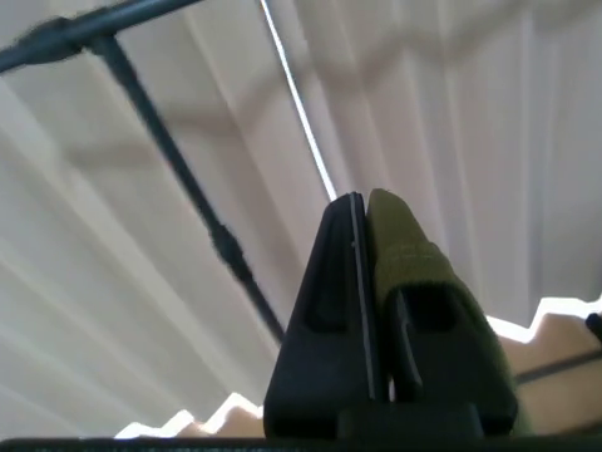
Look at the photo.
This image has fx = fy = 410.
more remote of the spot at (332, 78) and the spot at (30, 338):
The spot at (30, 338).
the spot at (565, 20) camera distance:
66.4 centimeters.
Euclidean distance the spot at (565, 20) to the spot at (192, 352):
111.2 centimeters.
